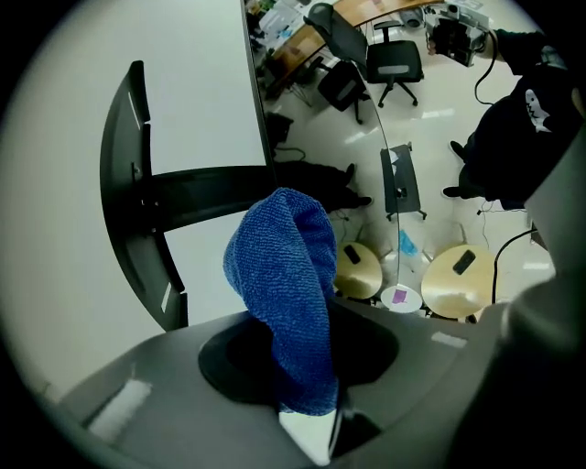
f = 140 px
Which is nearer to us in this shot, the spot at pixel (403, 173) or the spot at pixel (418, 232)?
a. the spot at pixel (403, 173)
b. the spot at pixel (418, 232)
a

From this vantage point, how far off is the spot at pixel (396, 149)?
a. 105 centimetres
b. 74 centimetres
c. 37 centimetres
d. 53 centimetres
b

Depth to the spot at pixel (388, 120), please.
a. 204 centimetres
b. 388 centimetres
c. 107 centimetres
c

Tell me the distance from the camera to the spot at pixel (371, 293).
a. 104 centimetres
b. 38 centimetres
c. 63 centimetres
a

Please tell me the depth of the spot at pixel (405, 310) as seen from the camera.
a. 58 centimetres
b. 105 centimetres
b

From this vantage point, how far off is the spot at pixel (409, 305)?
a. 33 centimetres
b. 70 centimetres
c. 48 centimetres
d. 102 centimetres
d

